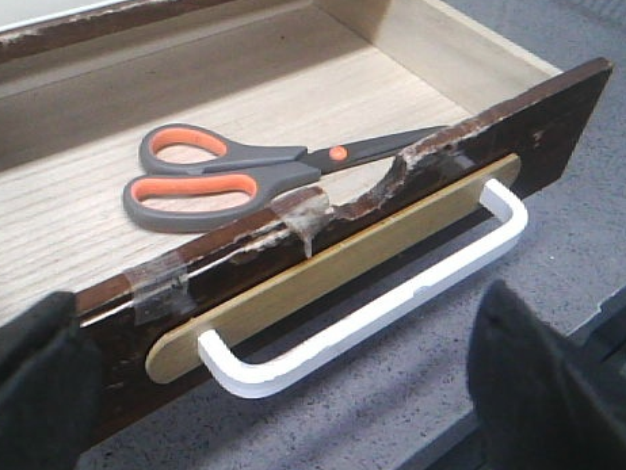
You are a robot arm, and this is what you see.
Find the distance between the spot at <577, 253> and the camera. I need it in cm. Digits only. 49.2
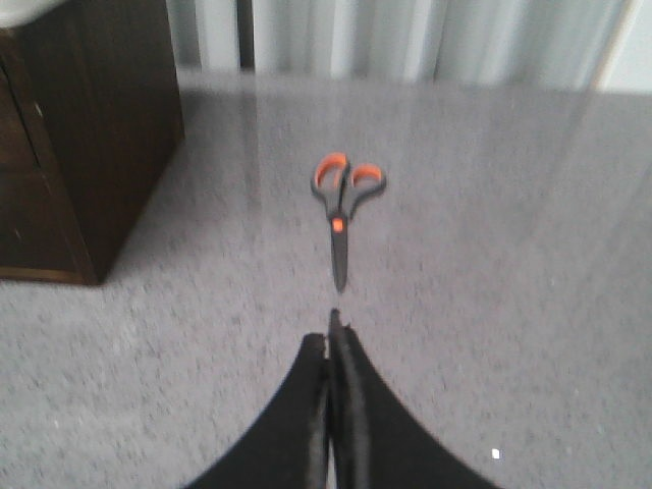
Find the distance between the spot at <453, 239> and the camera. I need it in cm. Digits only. 47.3
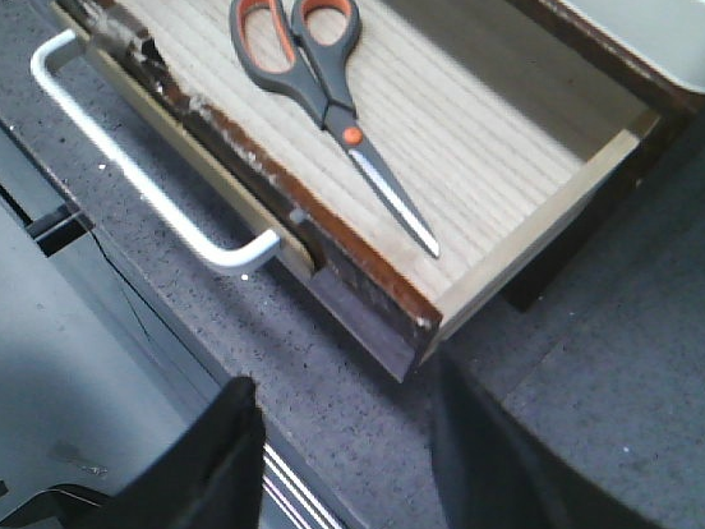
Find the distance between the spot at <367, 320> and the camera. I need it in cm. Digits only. 26.6
